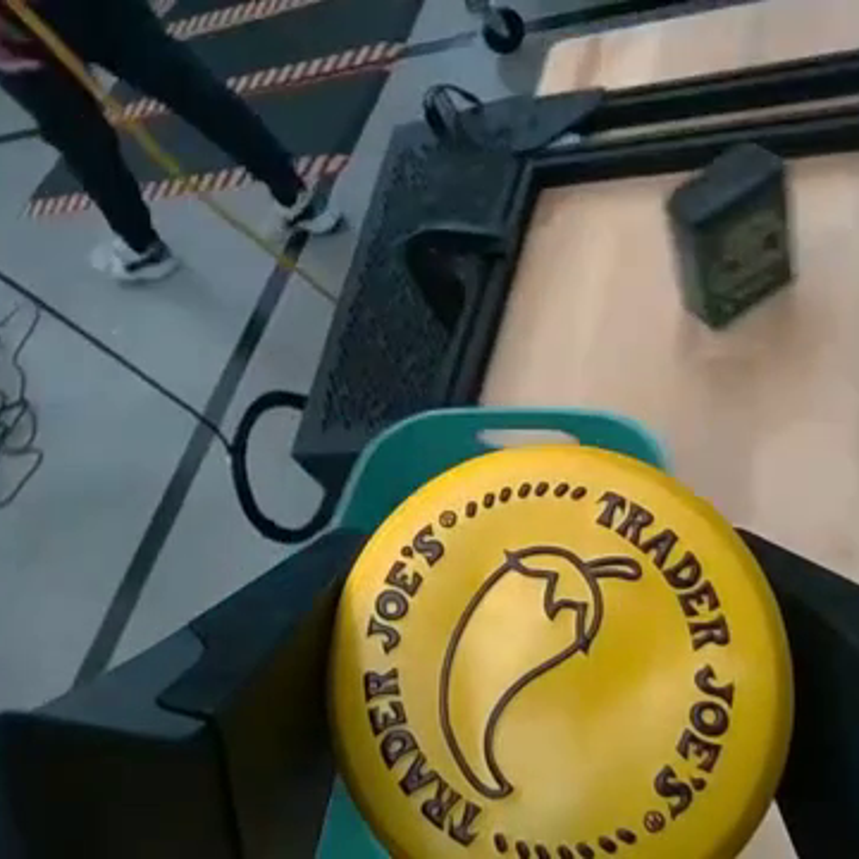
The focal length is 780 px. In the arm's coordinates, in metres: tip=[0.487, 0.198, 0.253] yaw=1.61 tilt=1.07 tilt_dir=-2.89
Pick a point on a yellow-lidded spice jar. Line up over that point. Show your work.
Yellow-lidded spice jar: at (564, 674)
Spot straight below the gripper: (543, 571)
Offset right in the picture ~ 0.008 m
Offset up in the picture ~ -0.025 m
Picture right, in the arm's axes = (cos(yaw), sin(yaw)) = (cos(1.61), sin(1.61)) = (-0.039, 0.999)
Picture up, in the arm's axes = (-sin(yaw), cos(yaw)) = (-0.999, -0.039)
Move = offset right * picture right + offset up * picture up = 0.008 * (-0.039, 0.999) + (-0.025) * (-0.999, -0.039) = (0.025, 0.009) m
Goal = tip + move = (0.487, 0.198) + (0.025, 0.009) = (0.512, 0.207) m
Length of the move = sqrt(0.025**2 + 0.009**2) = 0.027 m
Lined up already (within 0.02 m)? 0.027 >= 0.02, so no
